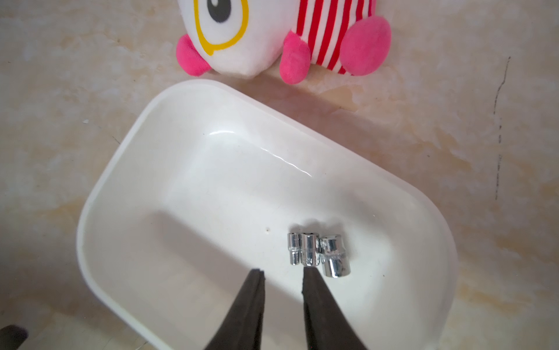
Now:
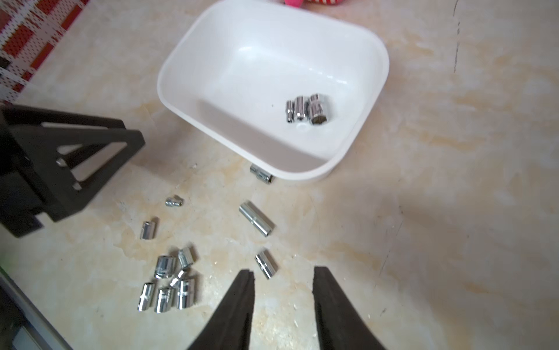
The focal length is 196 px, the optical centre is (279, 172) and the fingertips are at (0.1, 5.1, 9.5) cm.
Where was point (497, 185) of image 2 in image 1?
out of view
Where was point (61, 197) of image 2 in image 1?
out of view
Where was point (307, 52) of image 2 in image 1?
[316, 165]
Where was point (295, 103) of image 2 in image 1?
[302, 239]
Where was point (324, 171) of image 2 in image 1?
out of view
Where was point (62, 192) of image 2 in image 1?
out of view
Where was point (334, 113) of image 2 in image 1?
[352, 249]
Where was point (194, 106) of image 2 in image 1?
[146, 226]
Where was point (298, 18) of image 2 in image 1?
[300, 136]
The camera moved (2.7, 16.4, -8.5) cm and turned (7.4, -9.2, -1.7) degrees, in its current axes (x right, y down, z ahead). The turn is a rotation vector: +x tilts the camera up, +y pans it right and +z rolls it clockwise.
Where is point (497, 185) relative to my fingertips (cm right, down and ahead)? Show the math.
Match in image 1: out of view, so can't triangulate
Depth by eye: about 19.2 cm
Right of the camera = (x - centre x) * depth / focal length = (497 - 279) * 19.2 / 196 = 21.4 cm
Down from the camera = (y - centre y) * depth / focal length = (185 - 172) * 19.2 / 196 = 1.3 cm
Offset = (right, down, depth) - fingertips = (21.4, 1.3, 19.2) - (0.1, 5.1, 9.5) = (21.3, -3.8, 9.7) cm
Between the fingers? no
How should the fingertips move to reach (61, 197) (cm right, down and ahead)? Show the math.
Match in image 1: out of view, so can't triangulate
Depth by eye: about 15.3 cm
Right of the camera: about -17.1 cm
Down from the camera: about 1.8 cm
Offset = (right, down, depth) - fingertips = (-17.1, 1.8, 15.3) - (0.1, 5.1, 9.5) = (-17.2, -3.3, 5.8) cm
Between the fingers? no
